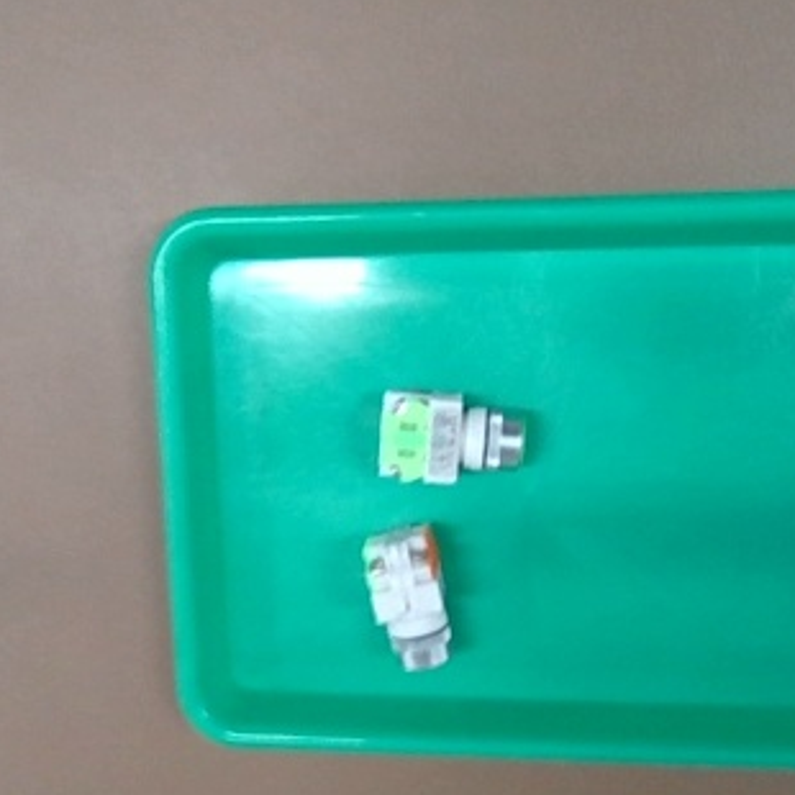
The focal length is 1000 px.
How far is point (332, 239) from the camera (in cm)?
43.2
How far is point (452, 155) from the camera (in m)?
0.43
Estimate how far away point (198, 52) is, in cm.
43.2
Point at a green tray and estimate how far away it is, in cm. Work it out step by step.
Pixel: (693, 580)
Edges: (557, 201), (574, 757)
Size in the image = √((574 - 557)² + (757 - 201)²) = 556 px
True size ≈ 25.1 cm
Distance = focal length × true size / size in the image = 1000 × 25.1 / 556 = 45.1 cm
